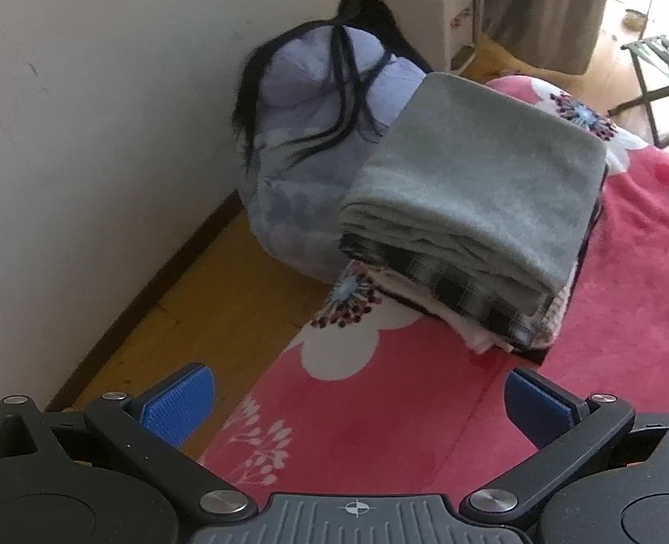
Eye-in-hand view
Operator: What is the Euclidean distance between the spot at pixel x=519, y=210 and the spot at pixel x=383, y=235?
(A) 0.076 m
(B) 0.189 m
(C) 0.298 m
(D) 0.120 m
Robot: D
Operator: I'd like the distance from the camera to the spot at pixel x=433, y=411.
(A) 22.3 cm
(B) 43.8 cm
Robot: B
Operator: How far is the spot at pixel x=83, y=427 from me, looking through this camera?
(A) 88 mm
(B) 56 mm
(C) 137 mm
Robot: A
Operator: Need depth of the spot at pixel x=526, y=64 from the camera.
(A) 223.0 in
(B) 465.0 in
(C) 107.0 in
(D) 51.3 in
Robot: D
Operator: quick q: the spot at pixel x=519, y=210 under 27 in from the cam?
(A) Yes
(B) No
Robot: A
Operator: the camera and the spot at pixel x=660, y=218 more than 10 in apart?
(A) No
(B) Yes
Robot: B
